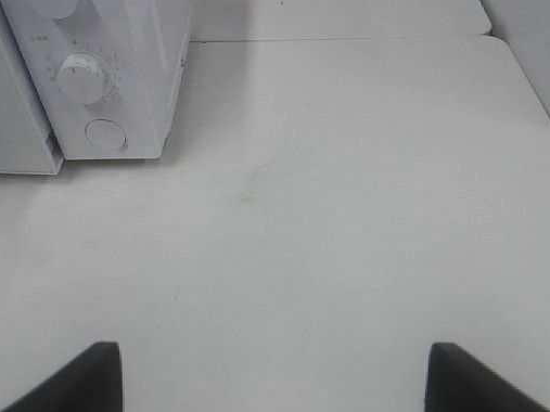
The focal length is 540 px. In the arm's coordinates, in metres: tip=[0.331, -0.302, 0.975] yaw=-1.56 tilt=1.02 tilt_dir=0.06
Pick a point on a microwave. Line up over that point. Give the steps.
Microwave: pixel (40, 82)
Going straight down, the gripper lands: below the picture
Error right in the picture ≈ -0.202 m
Error up in the picture ≈ 0.335 m
Picture right, in the arm's axes = (cos(yaw), sin(yaw)) = (cos(-1.56), sin(-1.56)) = (0.011, -1.000)
Picture up, in the arm's axes = (-sin(yaw), cos(yaw)) = (1.000, 0.011)
Move = error right × picture right + error up × picture up = -0.202 × (0.011, -1.000) + 0.335 × (1.000, 0.011) = (0.333, 0.206) m
Target = tip + move = (0.331, -0.302) + (0.333, 0.206) = (0.664, -0.096) m
Length of the move = √(0.333² + 0.206²) = 0.392 m
Lined up before the move (within 0.02 m)? 0.392 ≥ 0.02, so no
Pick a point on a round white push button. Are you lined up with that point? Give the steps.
Round white push button: pixel (105, 134)
Going straight down, the gripper lands: below the picture
Error right in the picture ≈ -0.164 m
Error up in the picture ≈ 0.330 m
Picture right, in the arm's axes = (cos(yaw), sin(yaw)) = (cos(-1.56), sin(-1.56)) = (0.011, -1.000)
Picture up, in the arm's axes = (-sin(yaw), cos(yaw)) = (1.000, 0.011)
Move = error right × picture right + error up × picture up = -0.164 × (0.011, -1.000) + 0.330 × (1.000, 0.011) = (0.328, 0.168) m
Target = tip + move = (0.331, -0.302) + (0.328, 0.168) = (0.659, -0.134) m
Length of the move = √(0.328² + 0.168²) = 0.369 m
Lined up (within 0.02 m)? 0.369 ≥ 0.02, so no
